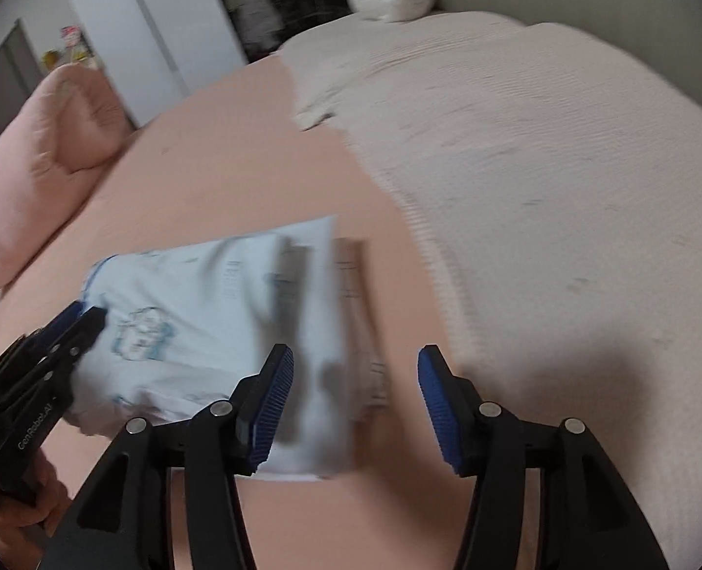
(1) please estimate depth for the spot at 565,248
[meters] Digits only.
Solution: 0.126
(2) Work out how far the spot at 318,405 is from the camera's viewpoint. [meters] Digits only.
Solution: 0.122
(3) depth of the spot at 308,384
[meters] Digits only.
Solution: 0.125
